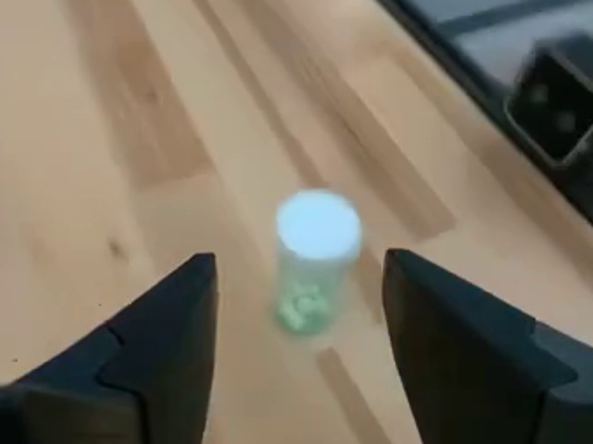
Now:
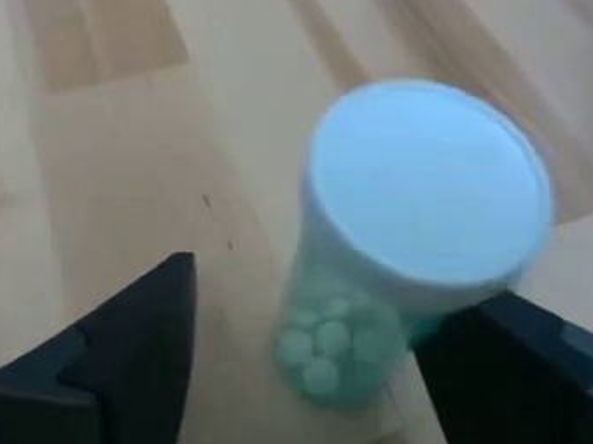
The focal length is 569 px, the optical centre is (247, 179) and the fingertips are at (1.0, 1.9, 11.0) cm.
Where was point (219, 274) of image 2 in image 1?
[238, 278]
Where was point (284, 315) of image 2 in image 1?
[276, 297]
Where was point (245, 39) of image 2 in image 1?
[245, 151]
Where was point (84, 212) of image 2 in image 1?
[168, 254]
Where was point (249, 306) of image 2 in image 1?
[257, 295]
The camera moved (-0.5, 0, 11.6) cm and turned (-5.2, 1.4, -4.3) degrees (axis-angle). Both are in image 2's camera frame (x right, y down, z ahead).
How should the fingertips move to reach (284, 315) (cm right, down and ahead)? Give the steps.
Match in image 1: (276, 297)
Lens distortion: small
With the camera's turn undone = (276, 297) rotated by (5.2, -1.4, 4.3) degrees = (255, 245)
Disparity in y = 245 − 315 = -70 px
Pixels from centre = 245 − 179 = 66 px
Depth = (focal length × move down − pixels from centre × move ahead) ÷ disparity = (569 × 0 − 66 × 11.6) ÷ (-70) = (0 − 765.6) ÷ (-70) = -765.6 ÷ (-70) = 10.9 cm
Right of the camera = (x − centre x) × depth ÷ focal length = (284 − 247) × 10.9 ÷ 569 = 0.7 cm
Down from the camera = (y − centre y) × depth ÷ focal length = (315 − 179) × 10.9 ÷ 569 = 2.6 cm
Offset = (right, down, depth) − fingertips = (0.7, 2.6, 10.9) − (1.0, 1.9, 11.0) = (-0.3, 0.7, -0.1) cm
Between the fingers? yes
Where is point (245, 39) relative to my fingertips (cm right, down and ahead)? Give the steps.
Match in image 1: (245, 151)
Lens distortion: small
With the camera's turn undone = (245, 151) rotated by (5.2, -1.4, 4.3) degrees = (235, 98)
Disparity in y = 98 − 39 = 59 px
Pixels from centre = 98 − 179 = -81 px
Depth = (focal length × move down − pixels from centre × move ahead) ÷ disparity = (569 × 0 − (-81) × 11.6) ÷ 59 = (0 − (-939.6)) ÷ 59 = 939.6 ÷ 59 = 15.9 cm
Right of the camera = (x − centre x) × depth ÷ focal length = (245 − 247) × 15.9 ÷ 569 = -0.1 cm
Down from the camera = (y − centre y) × depth ÷ focal length = (39 − 179) × 15.9 ÷ 569 = -3.9 cm
Offset = (right, down, depth) − fingertips = (-0.1, -3.9, 15.9) − (1.0, 1.9, 11.0) = (-1.1, -5.8, 4.9) cm
Between the fingers? no
